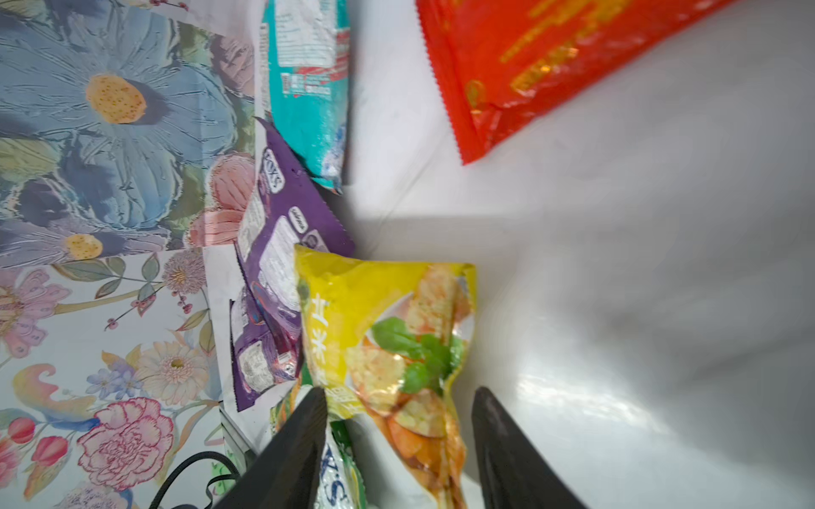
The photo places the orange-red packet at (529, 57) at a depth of 100 mm.
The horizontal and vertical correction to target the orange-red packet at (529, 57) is 48 mm right and 97 mm up.
